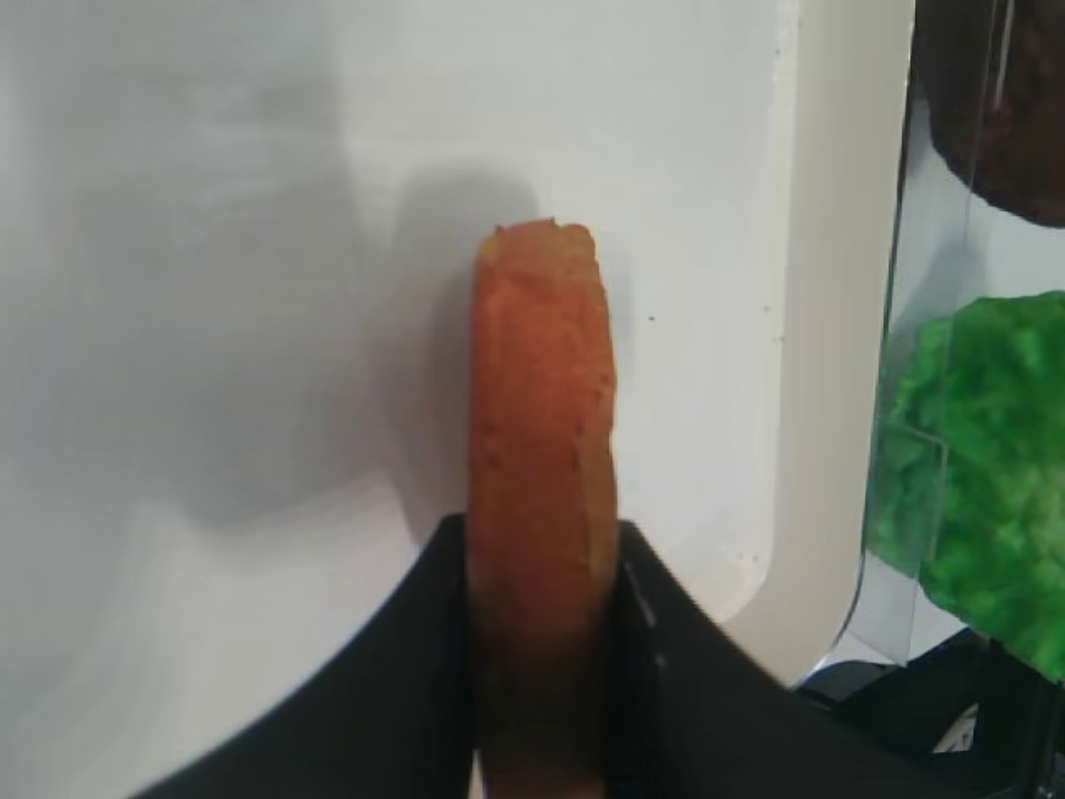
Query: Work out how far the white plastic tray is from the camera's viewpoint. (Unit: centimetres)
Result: 13.9
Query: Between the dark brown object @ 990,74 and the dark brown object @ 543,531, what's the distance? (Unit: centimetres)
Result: 17.7
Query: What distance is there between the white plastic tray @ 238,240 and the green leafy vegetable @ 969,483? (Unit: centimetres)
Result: 22.1
